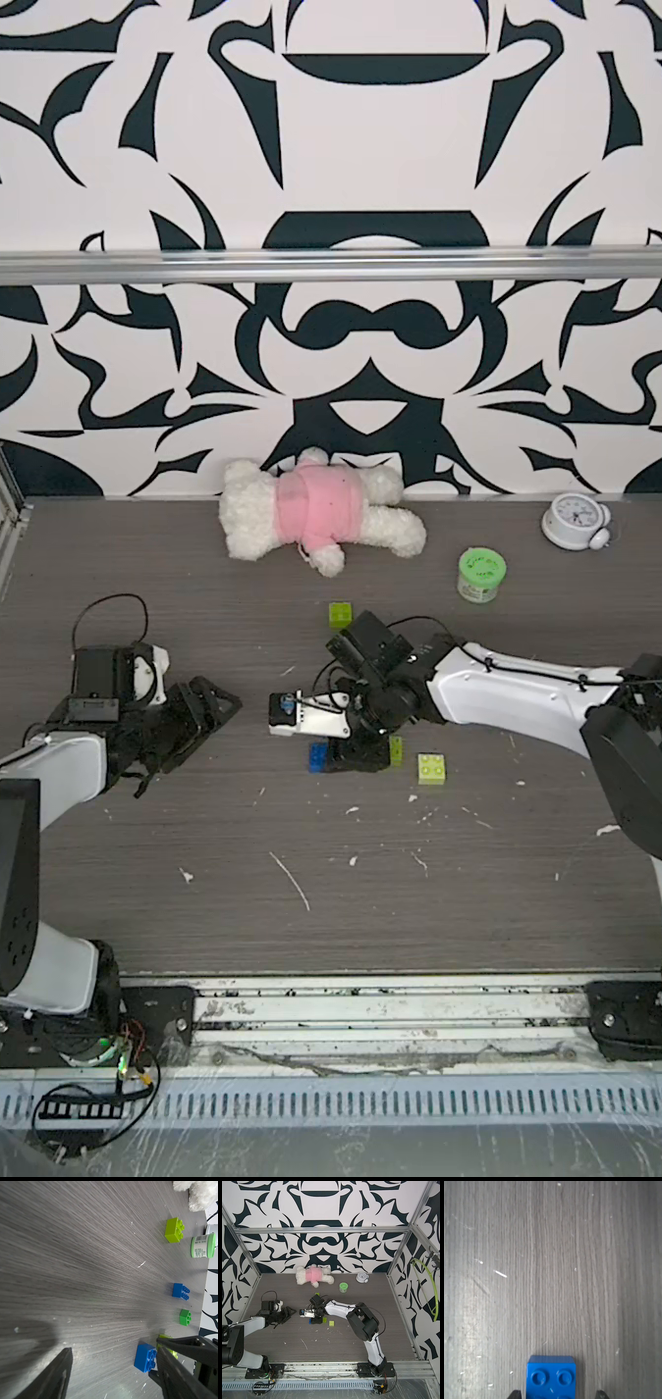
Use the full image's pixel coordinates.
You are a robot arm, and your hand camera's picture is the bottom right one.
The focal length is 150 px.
Quick one: depth of the small blue brick at [550, 1385]? Give it in cm. Write numbers in words. Answer: nine centimetres
